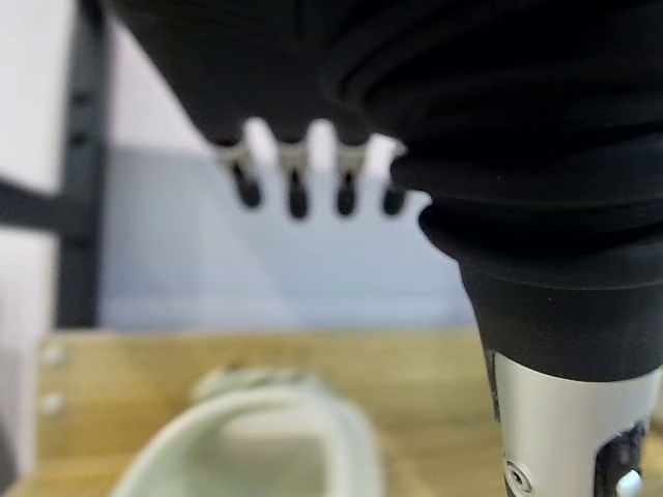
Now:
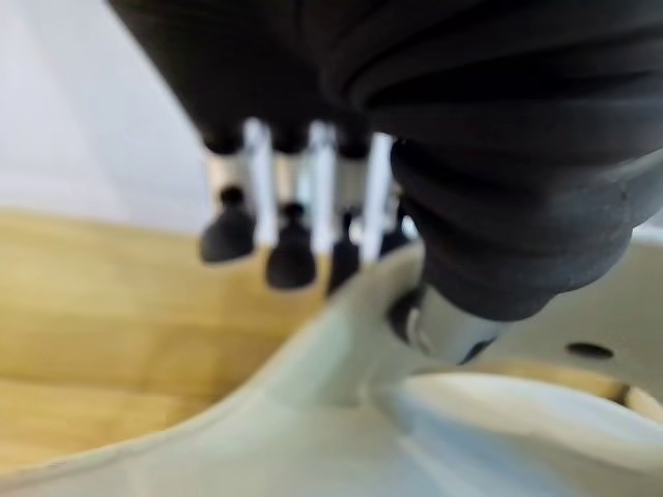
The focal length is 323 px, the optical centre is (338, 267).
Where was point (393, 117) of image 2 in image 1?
on the gripper
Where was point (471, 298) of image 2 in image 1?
on the gripper
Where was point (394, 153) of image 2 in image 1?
on the gripper
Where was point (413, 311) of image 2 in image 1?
on the gripper
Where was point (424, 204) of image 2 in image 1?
on the gripper
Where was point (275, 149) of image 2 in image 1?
on the gripper
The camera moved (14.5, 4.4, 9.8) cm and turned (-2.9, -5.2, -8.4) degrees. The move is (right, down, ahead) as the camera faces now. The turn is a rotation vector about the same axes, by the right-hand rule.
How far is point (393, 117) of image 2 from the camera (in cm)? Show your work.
Match in image 1: it moves with the camera, so can't triangulate
Depth ≈ 6.4 cm
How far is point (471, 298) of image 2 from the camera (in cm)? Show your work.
Match in image 1: it moves with the camera, so can't triangulate
Depth ≈ 8.1 cm
